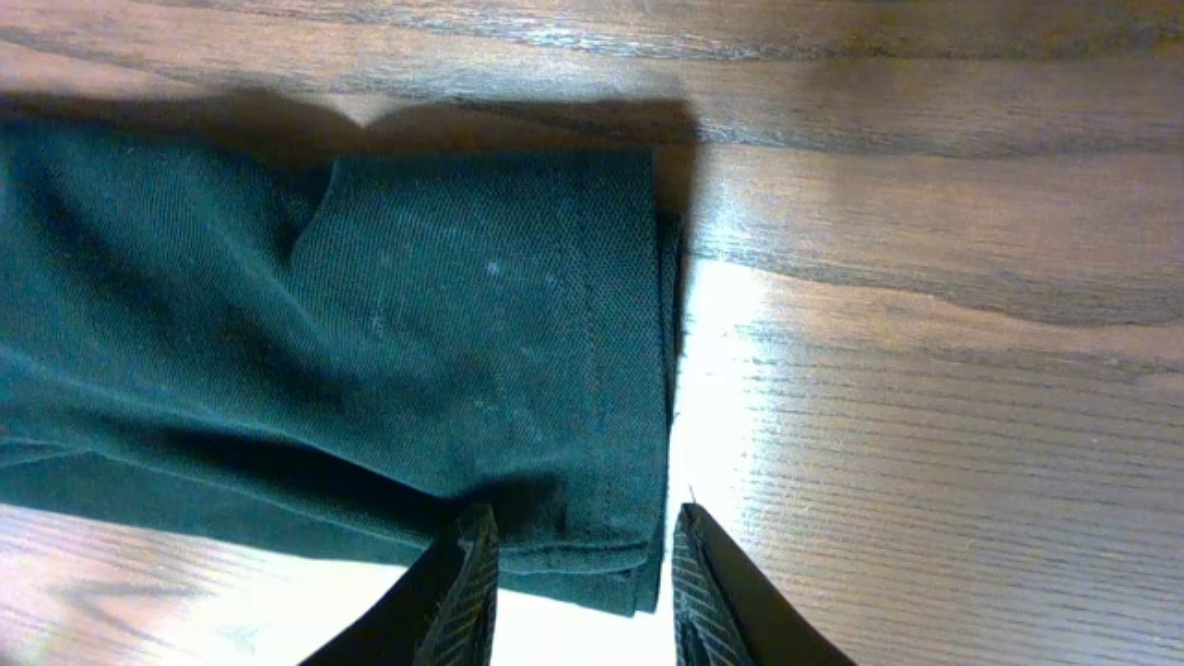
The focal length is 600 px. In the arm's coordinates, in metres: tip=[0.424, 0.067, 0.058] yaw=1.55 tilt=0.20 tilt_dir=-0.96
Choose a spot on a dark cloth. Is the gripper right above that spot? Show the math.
Dark cloth: at (339, 350)
Spot straight below the gripper: (624, 364)
Error right in the picture ≈ -0.071 m
Error up in the picture ≈ -0.002 m
Picture right, in the arm's axes = (cos(yaw), sin(yaw)) = (cos(1.55), sin(1.55)) = (0.021, 1.000)
Picture up, in the arm's axes = (-sin(yaw), cos(yaw)) = (-1.000, 0.021)
Move = error right × picture right + error up × picture up = -0.071 × (0.021, 1.000) + (-0.002) × (-1.000, 0.021) = (0.001, -0.071) m
Goal = tip + move = (0.424, 0.067) + (0.001, -0.071) = (0.425, -0.004) m
Length of the move = √(0.001² + (-0.071)²) = 0.071 m
Lined up (within 0.02 m)? 0.071 ≥ 0.02, so no
